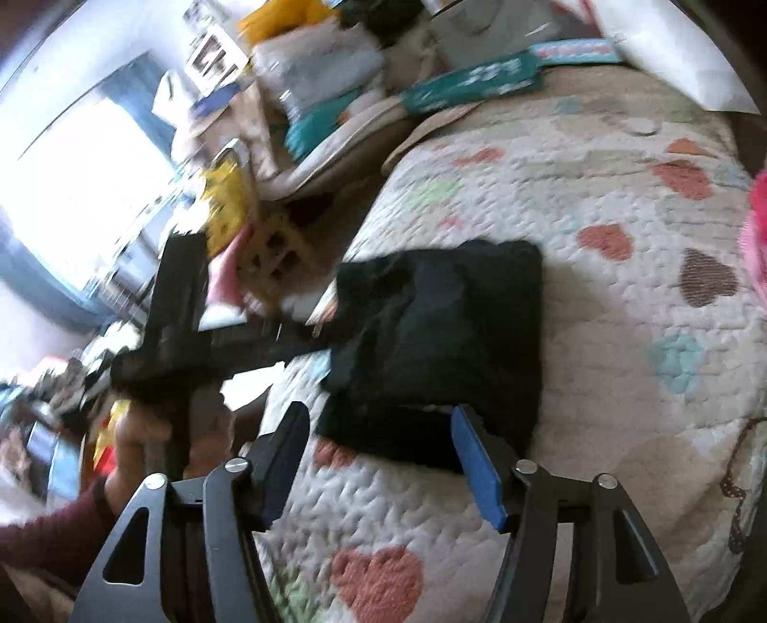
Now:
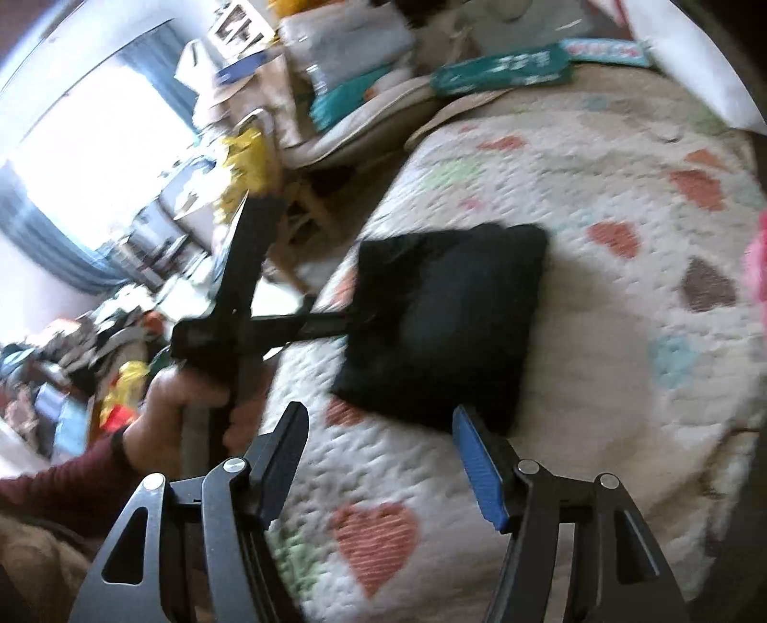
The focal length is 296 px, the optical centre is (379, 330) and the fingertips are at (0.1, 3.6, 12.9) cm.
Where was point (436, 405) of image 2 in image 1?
[432, 433]
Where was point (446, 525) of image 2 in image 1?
[452, 567]
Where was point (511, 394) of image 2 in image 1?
[516, 422]
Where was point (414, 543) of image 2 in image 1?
[419, 588]
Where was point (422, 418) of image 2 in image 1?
[417, 452]
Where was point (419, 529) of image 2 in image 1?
[423, 572]
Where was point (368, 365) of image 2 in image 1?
[356, 396]
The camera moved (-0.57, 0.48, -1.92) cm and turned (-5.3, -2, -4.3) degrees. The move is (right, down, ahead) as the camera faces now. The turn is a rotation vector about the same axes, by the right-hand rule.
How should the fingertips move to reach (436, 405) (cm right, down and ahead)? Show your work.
Same point in image 1: (432, 433)
Lens distortion: too large to triangulate
Depth ≈ 21.0 cm
Right of the camera ≈ 4.2 cm
Down from the camera ≈ 5.6 cm
Offset = (right, down, depth) − fingertips = (4.2, 5.6, 21.0) − (0.1, 3.6, 12.9) = (4.1, 2.0, 8.1) cm
Would closing now pinch that exact spot? no
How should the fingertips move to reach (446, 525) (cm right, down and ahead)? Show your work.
Same point in image 1: (452, 567)
Lens distortion: too large to triangulate
Depth ≈ 17.0 cm
Right of the camera ≈ 4.7 cm
Down from the camera ≈ 13.7 cm
Offset = (right, down, depth) − fingertips = (4.7, 13.7, 17.0) − (0.1, 3.6, 12.9) = (4.6, 10.1, 4.1) cm
Would closing now pinch that exact spot? no
